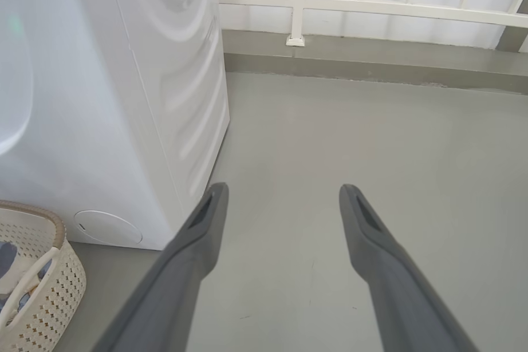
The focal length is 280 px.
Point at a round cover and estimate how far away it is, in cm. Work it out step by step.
Pixel: (106, 227)
Edges: (73, 218), (141, 240)
Apparent span = √((141 - 73)² + (240 - 218)²) = 71 px
Real span ≈ 10.5 cm
Depth = focal length × real span / apparent span = 280 × 10.5 / 71 = 41.4 cm
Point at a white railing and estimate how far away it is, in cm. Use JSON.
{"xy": [424, 11], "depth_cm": 91.3}
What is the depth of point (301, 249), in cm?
48.8
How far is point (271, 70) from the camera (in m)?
0.959
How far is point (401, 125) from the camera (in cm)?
75.9
